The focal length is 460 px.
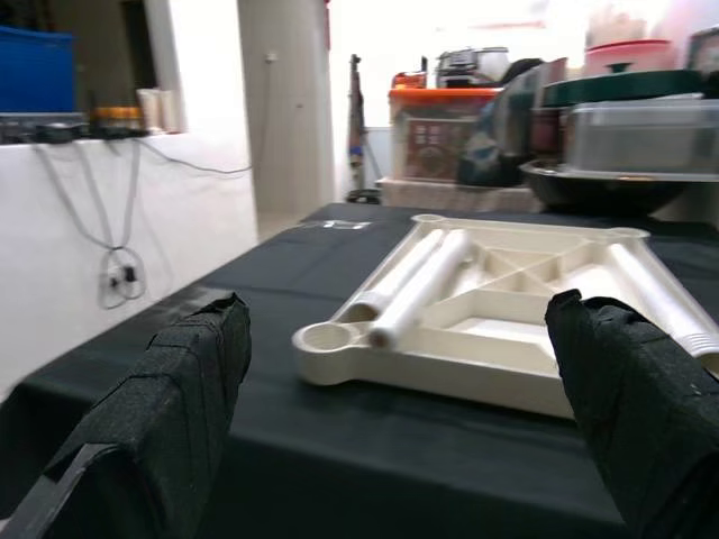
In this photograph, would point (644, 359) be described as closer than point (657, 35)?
Yes

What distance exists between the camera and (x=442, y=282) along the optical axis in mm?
514

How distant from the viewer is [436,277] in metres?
0.511

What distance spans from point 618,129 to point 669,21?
498 mm

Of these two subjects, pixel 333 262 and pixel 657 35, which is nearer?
pixel 333 262

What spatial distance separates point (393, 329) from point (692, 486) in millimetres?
306

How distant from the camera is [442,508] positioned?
0.930ft

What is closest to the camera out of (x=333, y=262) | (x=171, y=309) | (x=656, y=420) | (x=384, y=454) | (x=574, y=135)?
(x=656, y=420)

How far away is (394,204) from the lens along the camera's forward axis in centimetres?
148.7

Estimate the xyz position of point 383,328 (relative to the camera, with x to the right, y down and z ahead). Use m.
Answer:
(0.018, 0.050, 0.360)

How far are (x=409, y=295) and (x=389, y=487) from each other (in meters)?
0.192

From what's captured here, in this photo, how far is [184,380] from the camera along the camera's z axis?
7.4cm

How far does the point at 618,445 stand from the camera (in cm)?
7.7

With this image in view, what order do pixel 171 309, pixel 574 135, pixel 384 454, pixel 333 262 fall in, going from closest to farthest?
pixel 384 454 → pixel 171 309 → pixel 333 262 → pixel 574 135

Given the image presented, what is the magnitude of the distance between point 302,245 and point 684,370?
73.7 cm

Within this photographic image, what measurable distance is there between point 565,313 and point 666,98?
1048mm

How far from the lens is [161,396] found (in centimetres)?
6.8

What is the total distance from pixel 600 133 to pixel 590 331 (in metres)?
0.999

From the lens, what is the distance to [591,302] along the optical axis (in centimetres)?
9.4

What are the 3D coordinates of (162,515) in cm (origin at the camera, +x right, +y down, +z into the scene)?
(-2.8, 3.6, 6.5)

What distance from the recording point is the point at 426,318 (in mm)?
437

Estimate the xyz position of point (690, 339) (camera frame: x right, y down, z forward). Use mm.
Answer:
(282, 64, 392)
